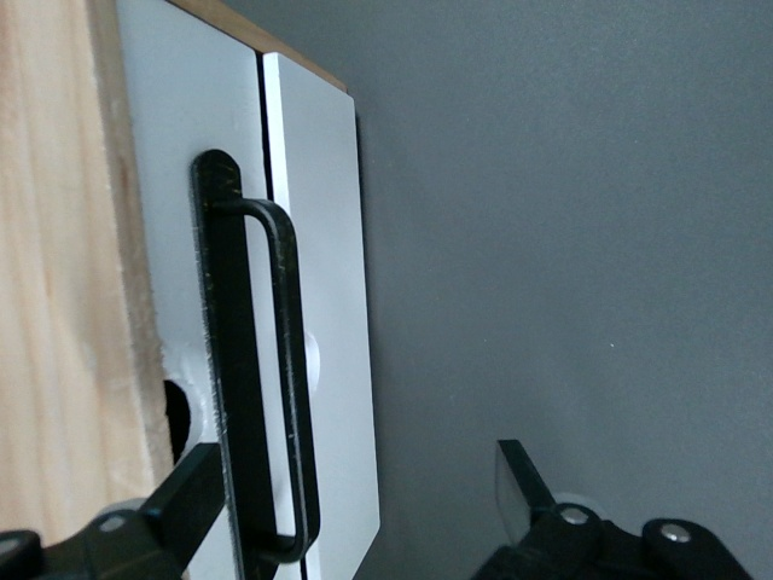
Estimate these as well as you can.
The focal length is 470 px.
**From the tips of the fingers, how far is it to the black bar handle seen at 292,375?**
5.2 cm away.

